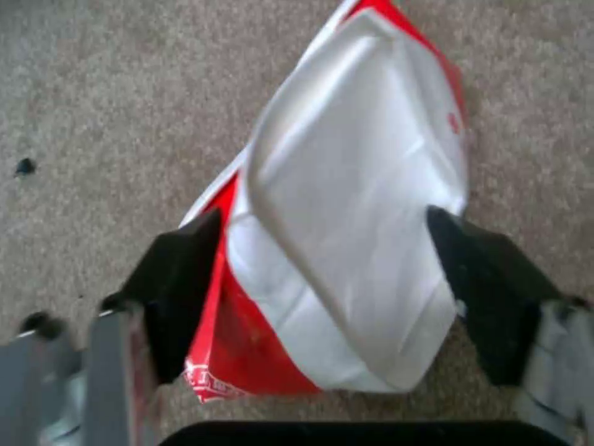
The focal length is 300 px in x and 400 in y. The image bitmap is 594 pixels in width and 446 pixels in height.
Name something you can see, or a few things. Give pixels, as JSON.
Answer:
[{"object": "crushed red-and-white carton", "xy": [346, 261]}]

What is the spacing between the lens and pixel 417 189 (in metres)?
0.13
